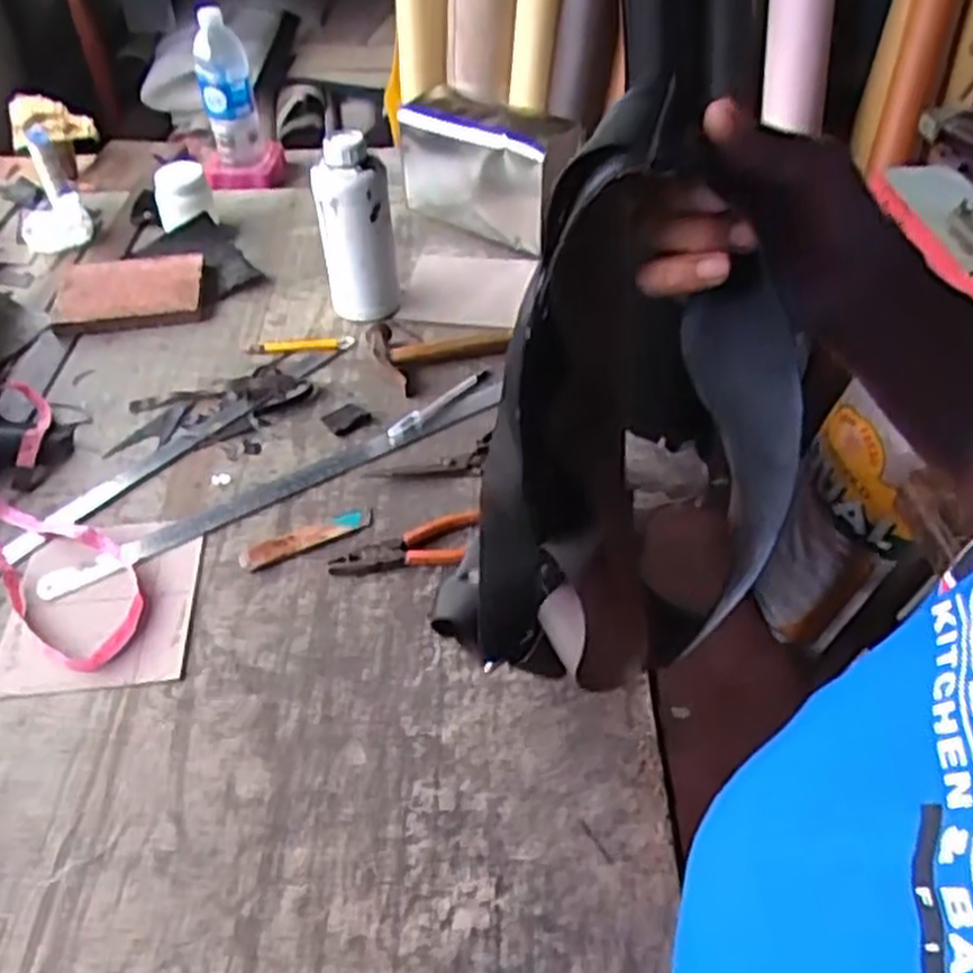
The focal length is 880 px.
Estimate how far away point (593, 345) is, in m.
0.392
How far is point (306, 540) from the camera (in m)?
0.833
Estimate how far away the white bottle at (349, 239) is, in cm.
104.1
